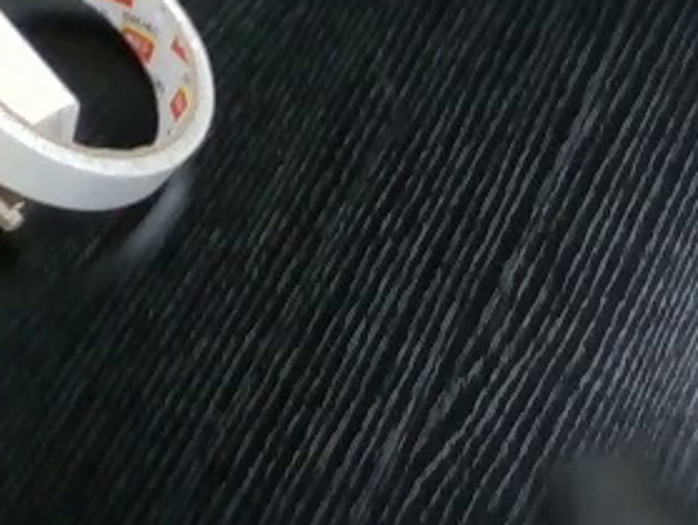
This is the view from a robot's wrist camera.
The distance of the white tape roll at pixel (171, 83) from the point at (349, 46) is about 7.1 cm.
Between the point at (349, 46) and the point at (233, 443), the object deeper in the scene is the point at (349, 46).
From where the picture was taken, the white tape roll at pixel (171, 83) is about 45.3 cm away.
The distance between the lens and the point at (694, 471) is 44.9 cm.
The image puts the point at (73, 476) at a depth of 40.0 cm.
